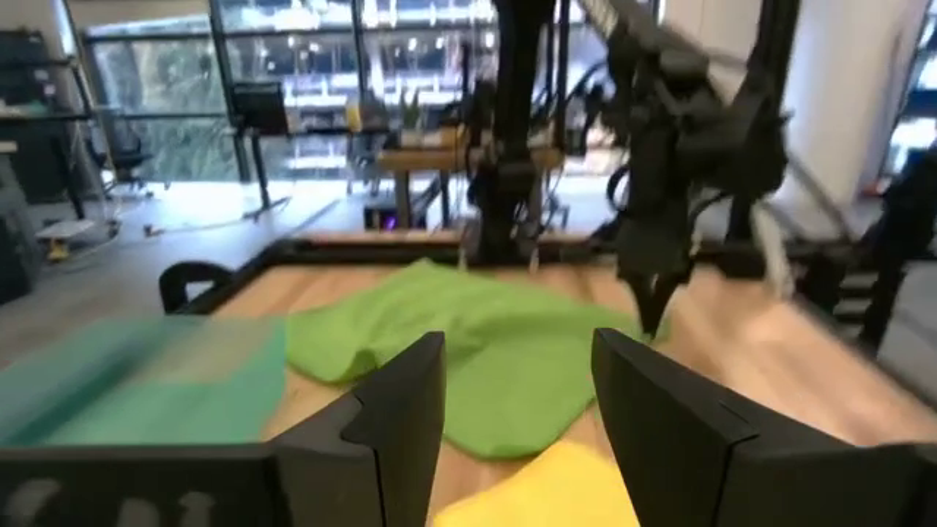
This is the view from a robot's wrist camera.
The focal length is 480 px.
You point straight at the yellow towel located at 564,483 after moving 2.0in right and 7.5in down.
From the look of it, the yellow towel located at 564,483 is 12.6in from the camera.
